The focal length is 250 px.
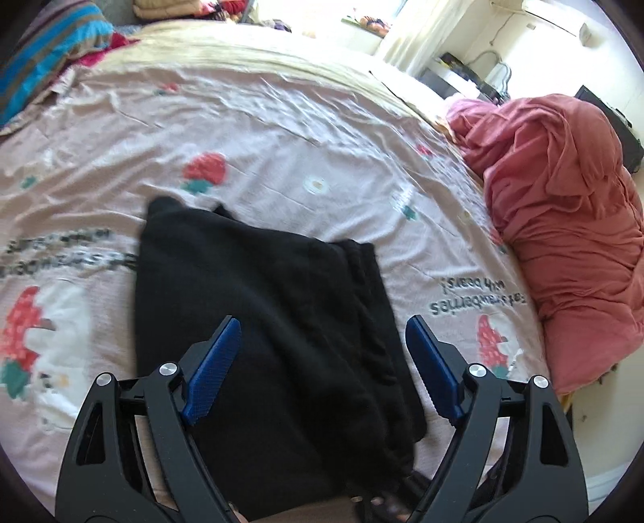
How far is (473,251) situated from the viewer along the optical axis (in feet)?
1.235

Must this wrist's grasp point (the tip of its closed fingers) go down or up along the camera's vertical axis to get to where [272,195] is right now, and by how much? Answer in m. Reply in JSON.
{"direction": "up", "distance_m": 0.107}

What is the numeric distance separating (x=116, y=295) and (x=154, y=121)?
271 millimetres

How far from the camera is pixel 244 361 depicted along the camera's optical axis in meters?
0.139

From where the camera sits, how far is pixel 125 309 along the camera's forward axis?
158mm

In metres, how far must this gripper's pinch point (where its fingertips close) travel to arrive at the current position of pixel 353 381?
0.057

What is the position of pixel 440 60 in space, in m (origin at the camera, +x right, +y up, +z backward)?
(1.333, 2.205, -1.879)

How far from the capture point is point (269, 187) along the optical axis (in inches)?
11.34

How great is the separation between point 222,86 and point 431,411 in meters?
0.592

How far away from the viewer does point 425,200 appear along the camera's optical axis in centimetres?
39.7

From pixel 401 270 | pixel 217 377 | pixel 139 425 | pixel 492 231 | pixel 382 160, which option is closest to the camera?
pixel 217 377

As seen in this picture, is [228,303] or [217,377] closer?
[217,377]

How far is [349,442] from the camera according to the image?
0.129 m

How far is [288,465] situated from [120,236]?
0.794ft

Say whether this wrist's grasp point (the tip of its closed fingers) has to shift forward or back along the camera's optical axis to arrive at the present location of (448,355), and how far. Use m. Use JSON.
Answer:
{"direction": "back", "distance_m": 0.053}

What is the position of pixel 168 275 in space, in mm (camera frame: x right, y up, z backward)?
(-110, -13, -153)

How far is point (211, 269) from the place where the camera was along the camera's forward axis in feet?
0.545

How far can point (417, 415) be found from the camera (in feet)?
0.586

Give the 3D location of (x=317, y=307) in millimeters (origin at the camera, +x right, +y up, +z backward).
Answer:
(-3, -38, -182)

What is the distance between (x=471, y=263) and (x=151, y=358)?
0.428 m

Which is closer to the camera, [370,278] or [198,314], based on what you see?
[198,314]

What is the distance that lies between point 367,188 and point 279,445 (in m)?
0.333

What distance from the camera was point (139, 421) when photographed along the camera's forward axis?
0.380ft

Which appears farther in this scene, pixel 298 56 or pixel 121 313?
pixel 298 56

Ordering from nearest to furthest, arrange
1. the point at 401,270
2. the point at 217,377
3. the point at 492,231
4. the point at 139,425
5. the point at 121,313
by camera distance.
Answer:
the point at 217,377 → the point at 139,425 → the point at 121,313 → the point at 401,270 → the point at 492,231

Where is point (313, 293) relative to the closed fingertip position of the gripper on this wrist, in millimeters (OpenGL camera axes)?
(-6, 7, -57)

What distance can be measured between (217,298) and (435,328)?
0.238 m
